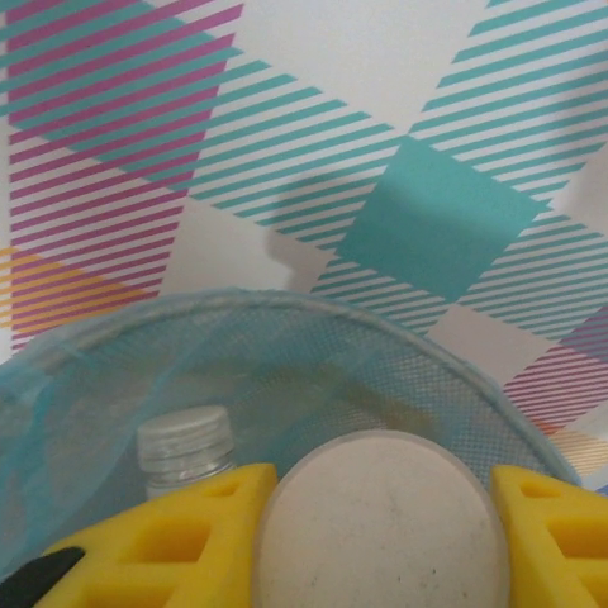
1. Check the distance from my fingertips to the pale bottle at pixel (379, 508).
1.7 centimeters
